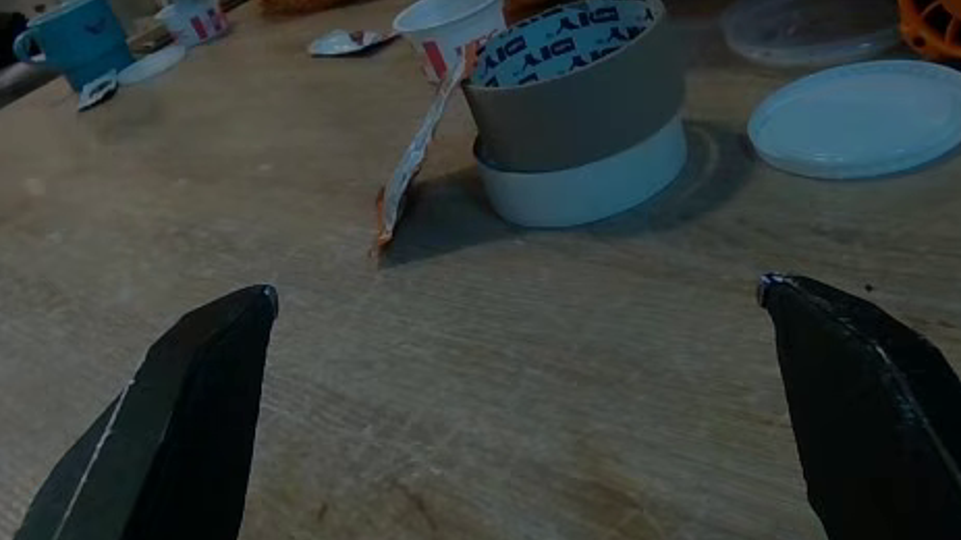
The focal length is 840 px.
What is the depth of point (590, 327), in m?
0.244
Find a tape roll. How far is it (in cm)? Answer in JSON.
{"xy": [580, 84], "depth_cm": 27.2}
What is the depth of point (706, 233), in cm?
26.4
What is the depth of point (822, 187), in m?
0.263
